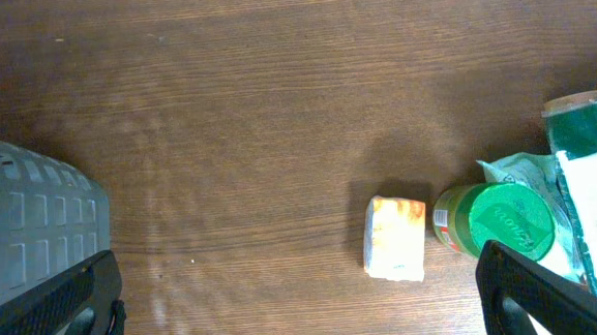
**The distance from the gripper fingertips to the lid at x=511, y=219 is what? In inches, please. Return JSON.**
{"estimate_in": 9.6}

